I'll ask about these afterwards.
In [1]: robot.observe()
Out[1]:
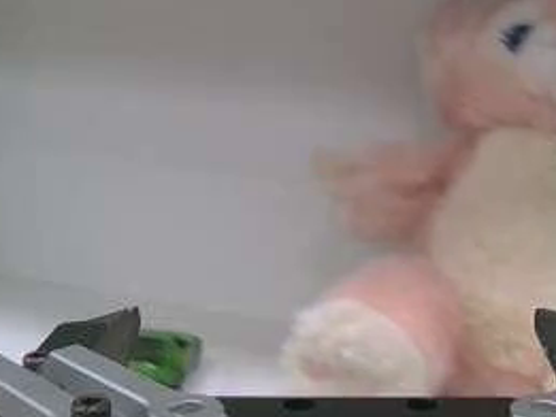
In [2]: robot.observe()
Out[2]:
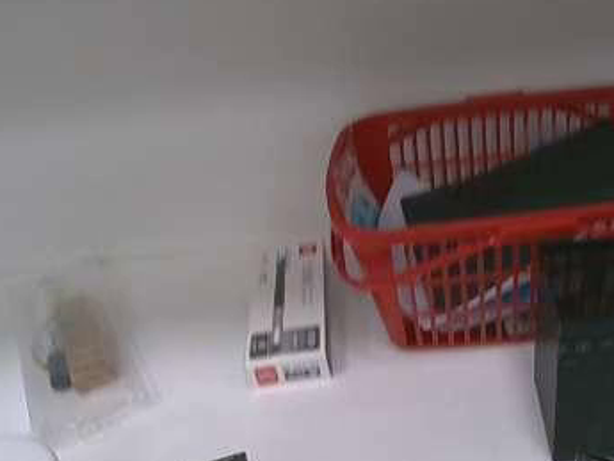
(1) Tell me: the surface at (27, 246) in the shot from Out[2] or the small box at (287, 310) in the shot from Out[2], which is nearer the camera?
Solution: The small box at (287, 310) in the shot from Out[2].
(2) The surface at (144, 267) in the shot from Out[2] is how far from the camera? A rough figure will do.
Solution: 25 inches.
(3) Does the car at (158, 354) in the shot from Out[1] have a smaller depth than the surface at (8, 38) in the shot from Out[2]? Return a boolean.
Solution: True
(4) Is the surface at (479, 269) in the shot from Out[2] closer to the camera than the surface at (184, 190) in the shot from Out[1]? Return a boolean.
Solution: True
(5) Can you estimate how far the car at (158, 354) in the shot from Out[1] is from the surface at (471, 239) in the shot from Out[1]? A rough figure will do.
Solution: 7 inches.
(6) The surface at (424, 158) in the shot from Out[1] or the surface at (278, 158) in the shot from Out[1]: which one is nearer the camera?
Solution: The surface at (424, 158) in the shot from Out[1].
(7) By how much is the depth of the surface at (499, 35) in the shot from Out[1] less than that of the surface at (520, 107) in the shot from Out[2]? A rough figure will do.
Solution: 4 inches.
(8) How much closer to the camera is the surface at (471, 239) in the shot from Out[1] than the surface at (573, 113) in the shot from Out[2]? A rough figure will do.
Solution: 4 inches.
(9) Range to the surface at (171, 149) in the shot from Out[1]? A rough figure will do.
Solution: 24 inches.
